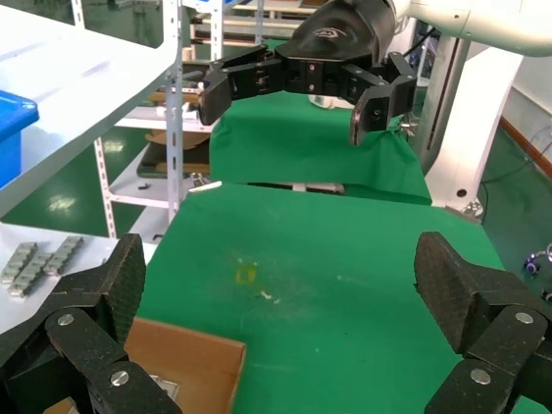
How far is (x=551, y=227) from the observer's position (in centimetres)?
250.3

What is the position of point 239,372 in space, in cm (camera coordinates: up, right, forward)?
(-18.7, -4.1, 47.5)

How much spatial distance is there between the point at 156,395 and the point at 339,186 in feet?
4.45

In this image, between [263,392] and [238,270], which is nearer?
[263,392]

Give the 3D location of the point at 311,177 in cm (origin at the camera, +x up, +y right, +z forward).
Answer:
(9.7, 11.3, 141.7)

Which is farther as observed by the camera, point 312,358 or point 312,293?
point 312,293

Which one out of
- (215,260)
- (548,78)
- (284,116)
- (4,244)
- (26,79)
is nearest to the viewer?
(26,79)

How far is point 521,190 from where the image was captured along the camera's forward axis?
2.85 m

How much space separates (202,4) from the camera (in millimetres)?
1272

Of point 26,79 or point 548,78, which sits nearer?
point 26,79

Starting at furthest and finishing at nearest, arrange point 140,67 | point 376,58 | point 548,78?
1. point 548,78
2. point 140,67
3. point 376,58

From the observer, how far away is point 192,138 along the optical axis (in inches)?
74.50

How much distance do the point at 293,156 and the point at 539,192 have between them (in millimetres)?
2212

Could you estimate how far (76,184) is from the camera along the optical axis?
2.38m

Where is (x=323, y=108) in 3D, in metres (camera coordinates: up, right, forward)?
(0.318, 0.149, 1.400)

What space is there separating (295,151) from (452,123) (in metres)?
0.83

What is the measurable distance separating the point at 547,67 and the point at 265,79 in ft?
11.71

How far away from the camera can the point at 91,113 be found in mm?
456

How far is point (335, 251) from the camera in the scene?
75.5 centimetres

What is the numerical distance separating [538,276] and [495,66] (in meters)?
1.08

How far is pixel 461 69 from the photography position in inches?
67.35

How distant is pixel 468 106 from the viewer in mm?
1782

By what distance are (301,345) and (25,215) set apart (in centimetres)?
201.2
